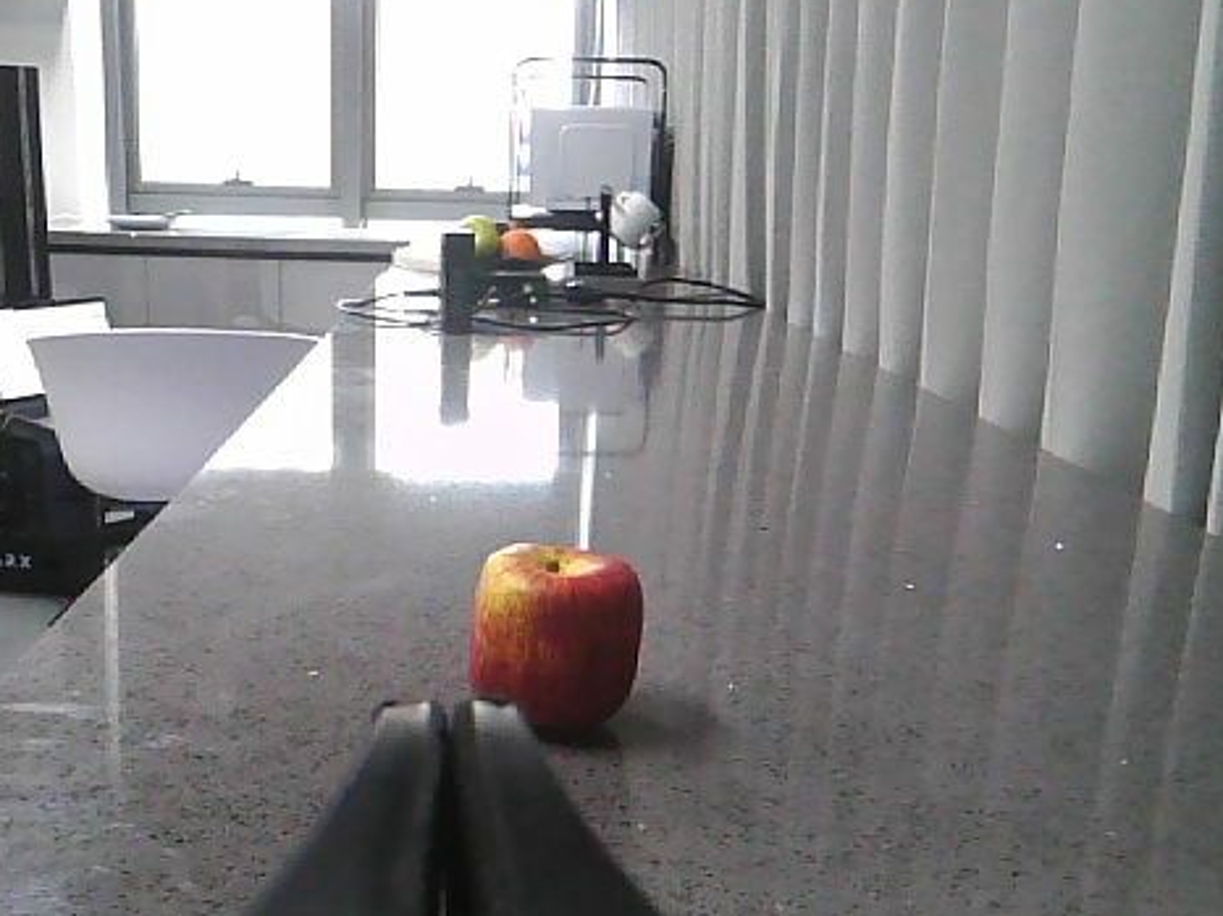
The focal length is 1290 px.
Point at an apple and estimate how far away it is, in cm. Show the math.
Location: (555, 623)
Opposite edges: (544, 728), (566, 546)
Span in pixels = √((566 − 544)² + (728 − 546)²) = 183 px
Real span ≈ 7.3 cm
Distance from the camera = focal length × real span / span in pixels = 1290 × 7.3 / 183 = 51.5 cm
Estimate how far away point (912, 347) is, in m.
1.44
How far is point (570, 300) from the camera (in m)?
2.16
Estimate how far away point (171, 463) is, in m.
2.37
